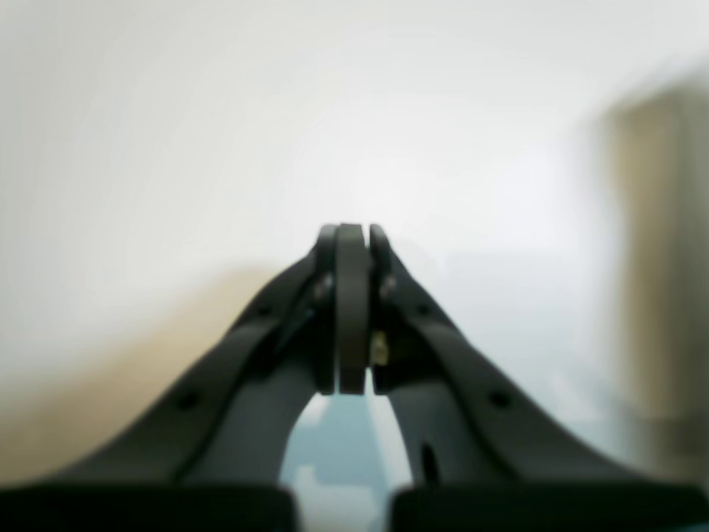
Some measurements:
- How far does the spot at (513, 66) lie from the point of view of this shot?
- Its depth is about 164 mm.
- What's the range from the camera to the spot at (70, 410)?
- About 163 mm.
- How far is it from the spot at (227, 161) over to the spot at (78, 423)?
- Estimated: 125 mm.
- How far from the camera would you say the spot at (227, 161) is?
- Its depth is about 163 mm.
